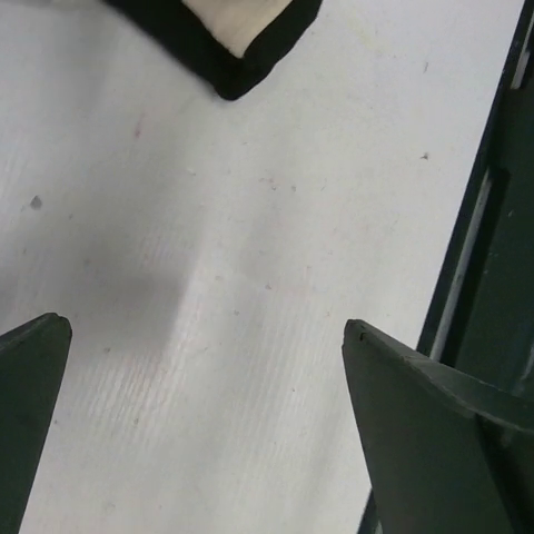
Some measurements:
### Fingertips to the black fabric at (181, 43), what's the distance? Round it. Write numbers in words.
Five inches

